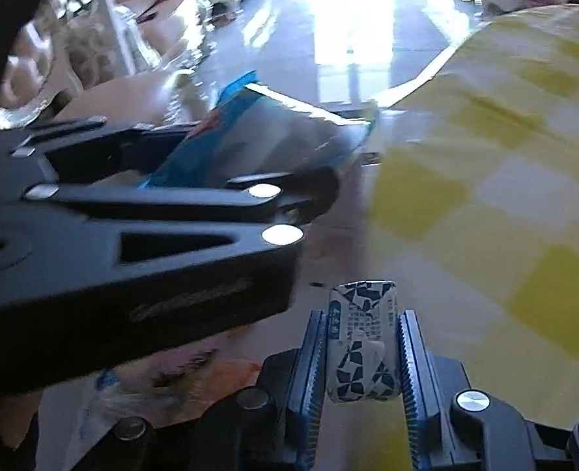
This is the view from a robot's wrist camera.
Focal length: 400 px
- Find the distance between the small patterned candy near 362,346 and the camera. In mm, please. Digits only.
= 108
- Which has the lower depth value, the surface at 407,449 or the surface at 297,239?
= surface at 297,239
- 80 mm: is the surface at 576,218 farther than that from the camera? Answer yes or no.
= yes
